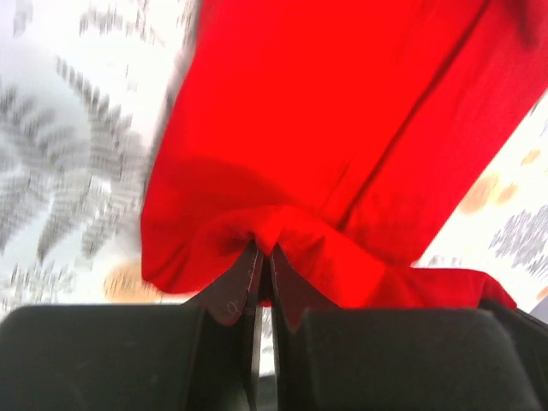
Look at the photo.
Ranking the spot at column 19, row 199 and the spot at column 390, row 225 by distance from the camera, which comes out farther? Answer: The spot at column 390, row 225.
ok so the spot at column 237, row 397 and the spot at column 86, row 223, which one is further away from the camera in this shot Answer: The spot at column 86, row 223.
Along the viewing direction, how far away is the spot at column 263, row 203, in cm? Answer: 19.2 cm.
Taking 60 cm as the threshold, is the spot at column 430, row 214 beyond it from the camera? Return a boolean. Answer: False
